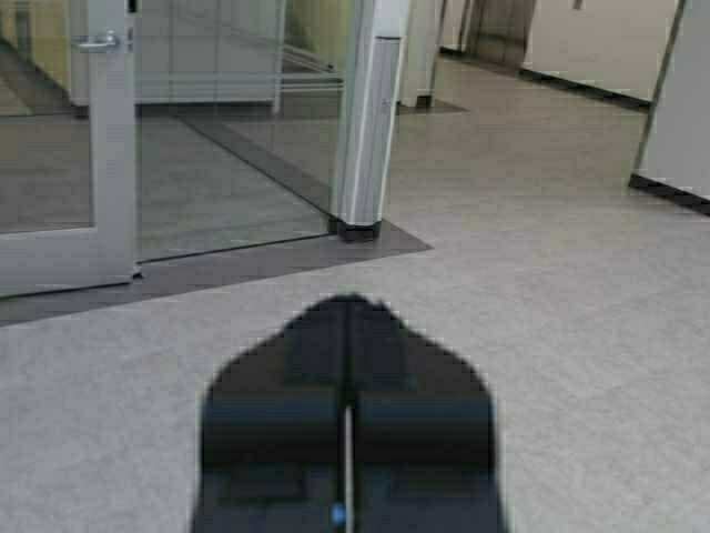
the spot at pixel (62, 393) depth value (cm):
208
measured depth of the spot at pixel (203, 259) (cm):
301
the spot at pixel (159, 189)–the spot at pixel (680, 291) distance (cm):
226
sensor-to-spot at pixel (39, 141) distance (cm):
241
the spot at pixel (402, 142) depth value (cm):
513
